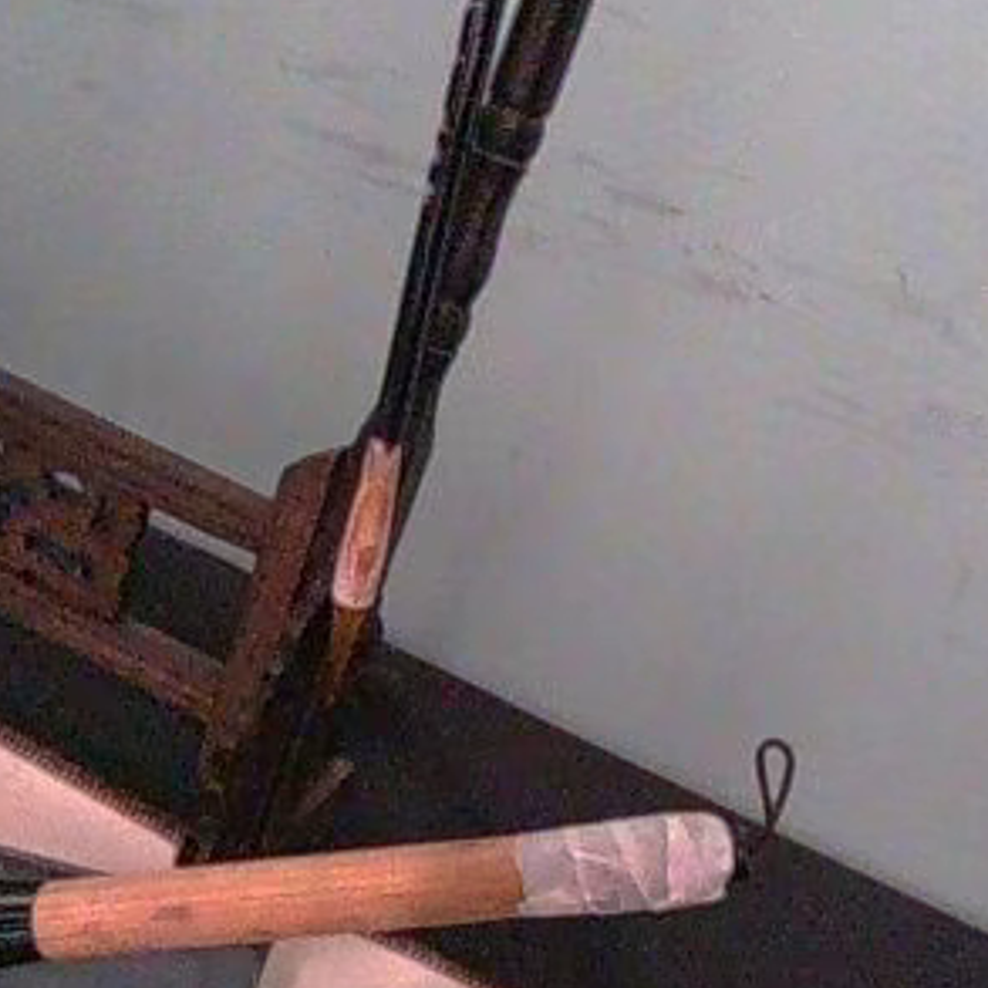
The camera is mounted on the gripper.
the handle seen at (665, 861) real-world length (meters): 0.115
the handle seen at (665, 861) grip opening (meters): 0.013
